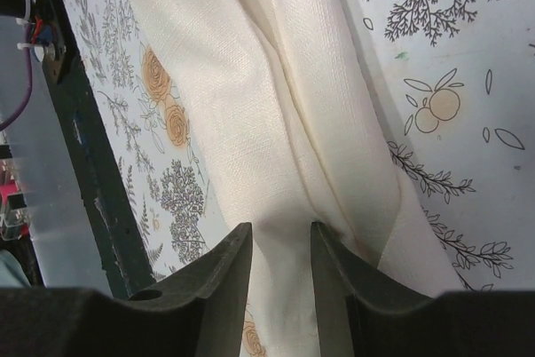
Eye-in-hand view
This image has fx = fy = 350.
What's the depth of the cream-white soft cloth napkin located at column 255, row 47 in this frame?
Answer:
about 14.3cm
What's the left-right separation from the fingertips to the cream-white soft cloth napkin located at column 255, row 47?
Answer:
1.1cm to the left
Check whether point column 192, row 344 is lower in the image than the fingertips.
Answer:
yes
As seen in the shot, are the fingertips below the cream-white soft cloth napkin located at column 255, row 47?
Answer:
yes
